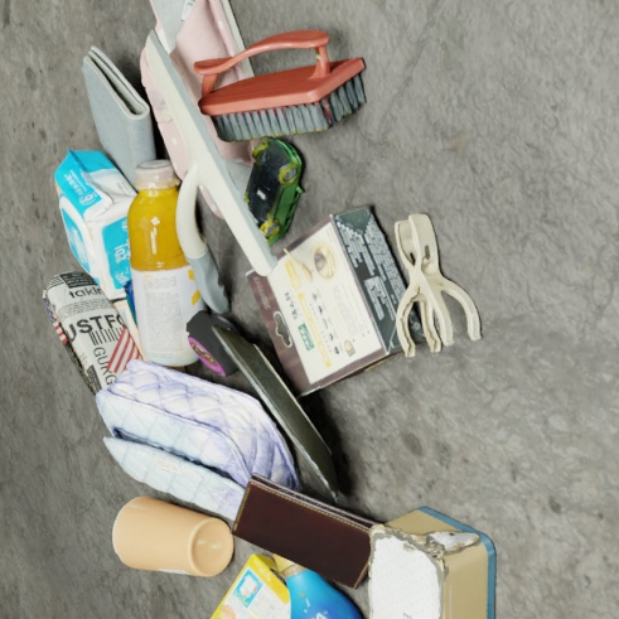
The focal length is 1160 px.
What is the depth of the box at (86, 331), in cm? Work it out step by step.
Edge pixels: (54, 276), (115, 378)
Physical size ≈ 12.1 cm
Apparent size = √((115 - 54)² + (378 - 276)²) = 119 px
Depth = focal length · physical size / apparent size = 1160 · 12.1 / 119 = 117.9 cm
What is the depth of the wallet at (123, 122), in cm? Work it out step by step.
Edge pixels: (99, 48), (135, 182)
Physical size ≈ 13.0 cm
Apparent size = √((135 - 99)² + (182 - 48)²) = 139 px
Depth = focal length · physical size / apparent size = 1160 · 13.0 / 139 = 108.5 cm
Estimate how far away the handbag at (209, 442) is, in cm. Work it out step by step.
Edge pixels: (95, 393), (298, 487)
Physical size ≈ 20.6 cm
Apparent size = √((298 - 95)² + (487 - 393)²) = 224 px
Depth = focal length · physical size / apparent size = 1160 · 20.6 / 224 = 106.7 cm
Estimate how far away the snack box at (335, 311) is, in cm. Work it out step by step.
Edge pixels: (307, 235), (366, 368)
Physical size ≈ 11.4 cm
Apparent size = √((366 - 307)² + (368 - 235)²) = 145 px
Depth = focal length · physical size / apparent size = 1160 · 11.4 / 145 = 91.2 cm
